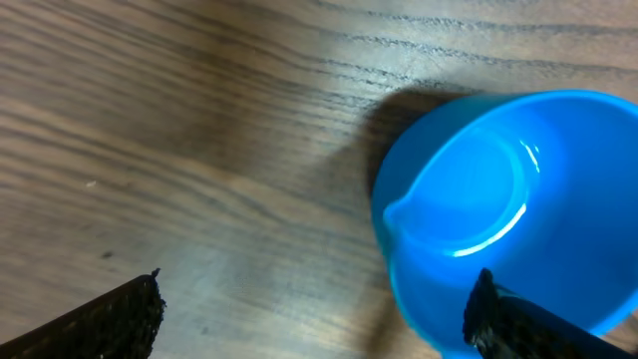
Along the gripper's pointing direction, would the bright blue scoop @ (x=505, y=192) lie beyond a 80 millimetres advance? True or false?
False
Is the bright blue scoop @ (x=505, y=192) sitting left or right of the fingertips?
Right
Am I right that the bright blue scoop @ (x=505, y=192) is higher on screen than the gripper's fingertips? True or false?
True
